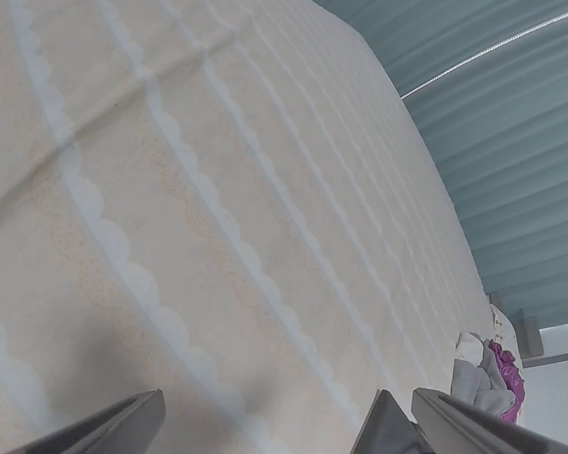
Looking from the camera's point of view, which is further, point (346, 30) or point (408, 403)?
point (346, 30)

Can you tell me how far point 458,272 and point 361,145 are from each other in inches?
22.31

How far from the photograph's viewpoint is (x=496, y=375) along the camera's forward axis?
446 mm

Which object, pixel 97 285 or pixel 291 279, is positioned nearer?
pixel 97 285

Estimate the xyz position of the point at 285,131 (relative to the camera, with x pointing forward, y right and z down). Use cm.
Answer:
(29.5, 0.1, -10.6)

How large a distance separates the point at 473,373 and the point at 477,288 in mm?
695

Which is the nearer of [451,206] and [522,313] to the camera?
[451,206]

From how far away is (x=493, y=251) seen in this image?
1.357 metres

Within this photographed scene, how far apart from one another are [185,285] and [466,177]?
1.615 m

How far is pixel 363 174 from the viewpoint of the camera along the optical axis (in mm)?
411

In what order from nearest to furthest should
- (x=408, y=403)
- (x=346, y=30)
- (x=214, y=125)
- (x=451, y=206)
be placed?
(x=214, y=125), (x=408, y=403), (x=346, y=30), (x=451, y=206)

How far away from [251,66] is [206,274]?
0.257 meters

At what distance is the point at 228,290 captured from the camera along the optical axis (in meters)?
0.175

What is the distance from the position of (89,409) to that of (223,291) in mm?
104

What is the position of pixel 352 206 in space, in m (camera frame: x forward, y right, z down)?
(0.344, 0.088, -0.027)

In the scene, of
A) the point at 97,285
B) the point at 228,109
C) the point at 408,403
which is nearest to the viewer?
the point at 97,285

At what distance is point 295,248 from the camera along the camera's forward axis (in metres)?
0.237

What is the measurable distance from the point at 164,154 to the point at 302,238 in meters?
0.137

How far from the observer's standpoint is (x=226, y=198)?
0.669ft

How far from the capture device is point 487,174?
1253mm

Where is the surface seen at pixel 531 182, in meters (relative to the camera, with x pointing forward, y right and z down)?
(1.124, 1.310, -0.281)

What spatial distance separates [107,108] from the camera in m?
0.157

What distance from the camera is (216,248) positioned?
18.1 centimetres
